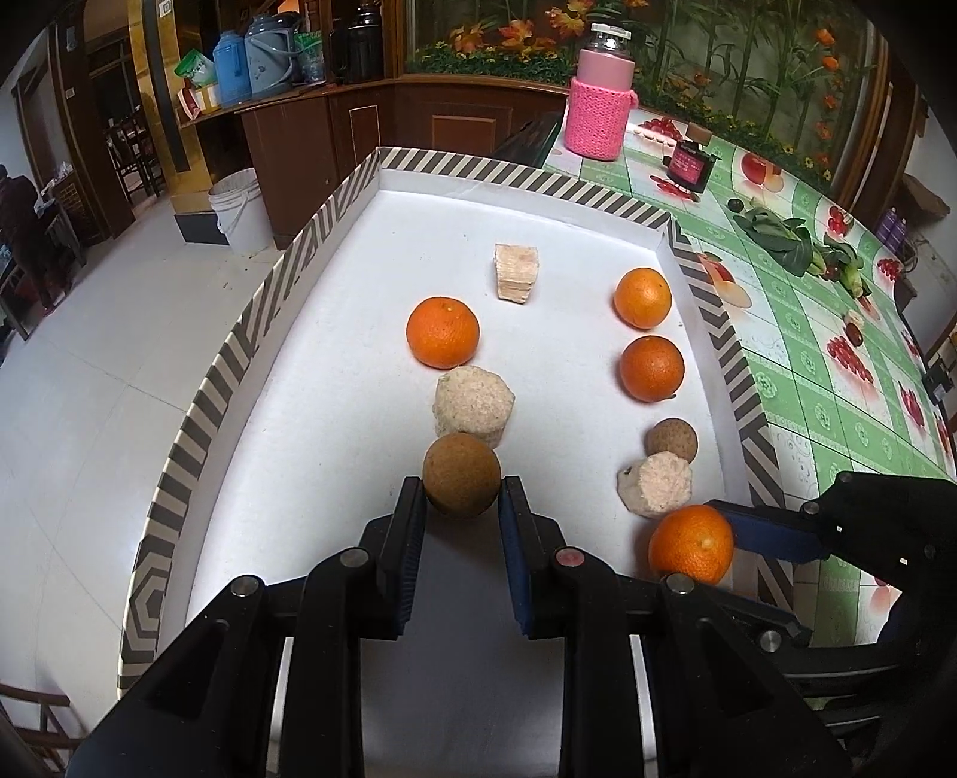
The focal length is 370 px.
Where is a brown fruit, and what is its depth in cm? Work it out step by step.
Location: (460, 468)
Edges: (461, 432), (461, 518)
Span in pixels = 518 − 432 = 86 px
Physical span ≈ 2.7 cm
Distance = focal length × physical span / span in pixels = 370 × 2.7 / 86 = 11.6 cm
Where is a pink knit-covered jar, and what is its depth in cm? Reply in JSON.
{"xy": [596, 122], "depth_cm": 32.7}
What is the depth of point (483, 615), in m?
0.107
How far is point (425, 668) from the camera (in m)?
0.095
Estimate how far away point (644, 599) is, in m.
0.065
